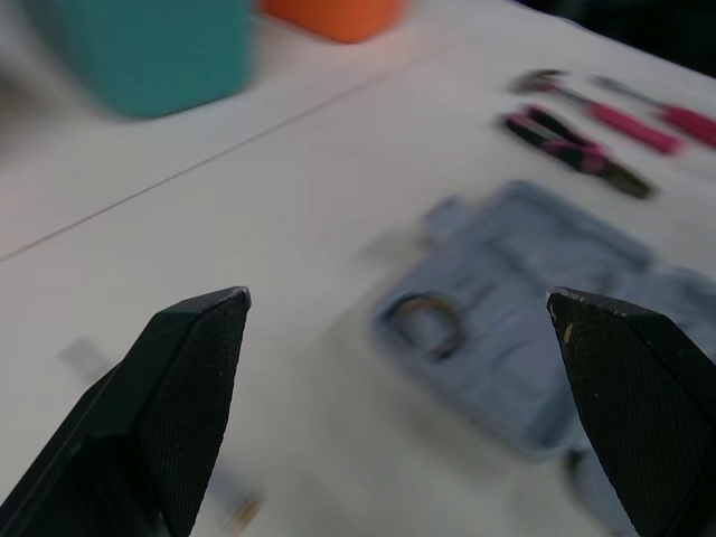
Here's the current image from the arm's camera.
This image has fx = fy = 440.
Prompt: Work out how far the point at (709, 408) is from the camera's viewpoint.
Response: 58 millimeters

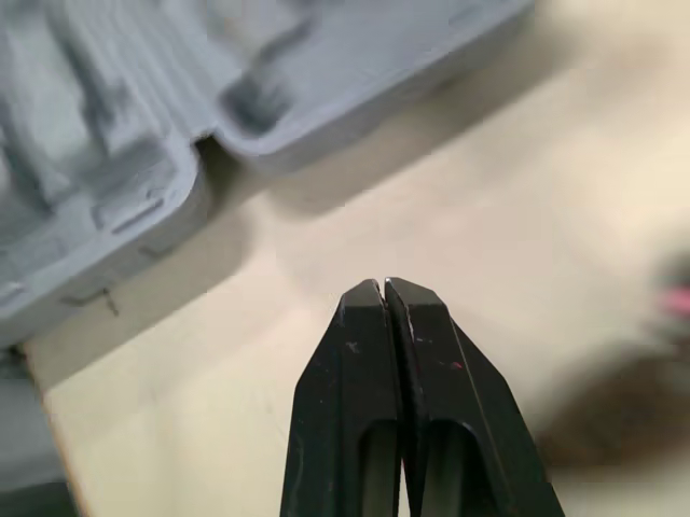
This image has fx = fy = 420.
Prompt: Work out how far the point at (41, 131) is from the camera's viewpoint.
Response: 135 millimeters

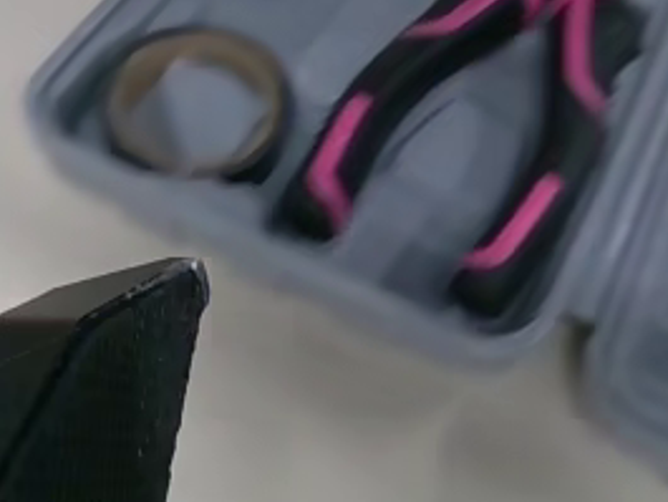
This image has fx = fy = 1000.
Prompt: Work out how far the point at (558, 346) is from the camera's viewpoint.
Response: 214 millimeters

